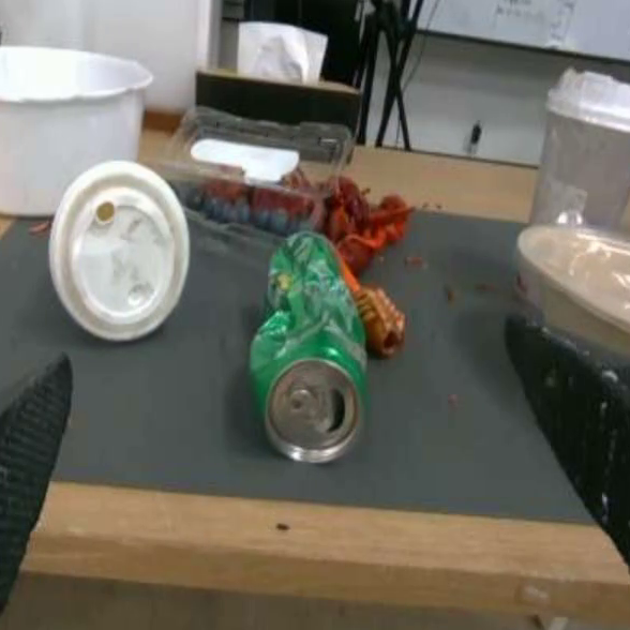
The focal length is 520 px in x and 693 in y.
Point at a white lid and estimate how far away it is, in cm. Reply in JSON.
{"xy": [119, 237], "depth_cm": 33.6}
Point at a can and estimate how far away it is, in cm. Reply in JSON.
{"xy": [308, 355], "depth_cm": 27.3}
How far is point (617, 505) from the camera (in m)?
0.084
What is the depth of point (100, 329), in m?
0.349
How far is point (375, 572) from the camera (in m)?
0.252
